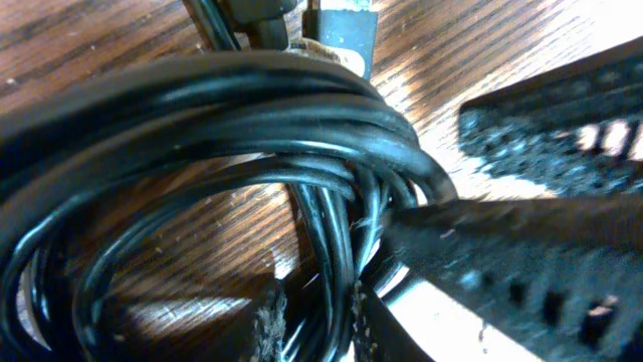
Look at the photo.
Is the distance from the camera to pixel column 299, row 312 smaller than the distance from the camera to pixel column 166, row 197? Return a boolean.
False
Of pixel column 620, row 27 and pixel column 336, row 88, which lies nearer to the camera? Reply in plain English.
Pixel column 336, row 88 is nearer.
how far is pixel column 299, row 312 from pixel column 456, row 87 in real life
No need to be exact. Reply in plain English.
Looks like 84 mm.
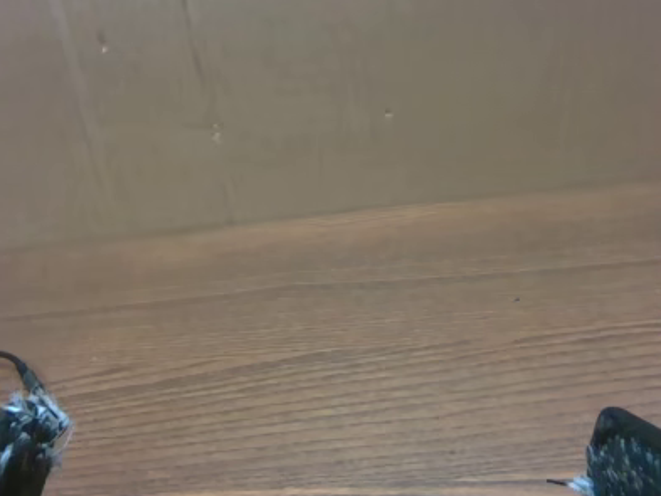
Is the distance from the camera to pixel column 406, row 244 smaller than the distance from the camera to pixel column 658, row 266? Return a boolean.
False
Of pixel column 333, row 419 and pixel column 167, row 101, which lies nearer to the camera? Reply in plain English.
Pixel column 333, row 419 is nearer.
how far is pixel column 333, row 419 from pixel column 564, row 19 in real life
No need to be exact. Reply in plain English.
Looks like 441 mm.
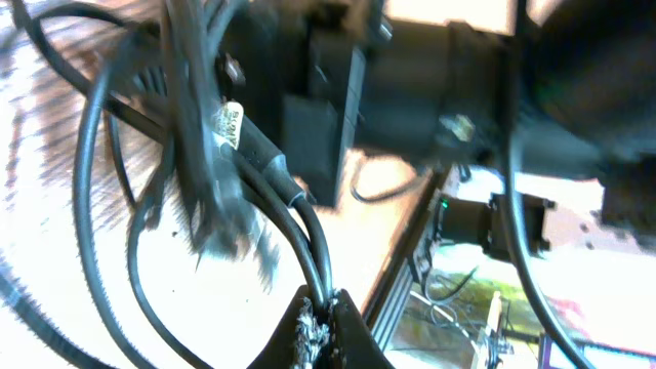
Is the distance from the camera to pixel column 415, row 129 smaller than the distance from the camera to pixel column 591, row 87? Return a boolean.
False
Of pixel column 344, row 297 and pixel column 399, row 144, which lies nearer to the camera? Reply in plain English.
Pixel column 344, row 297 is nearer.
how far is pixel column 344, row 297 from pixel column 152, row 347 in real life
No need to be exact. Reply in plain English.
Looks like 145 mm.
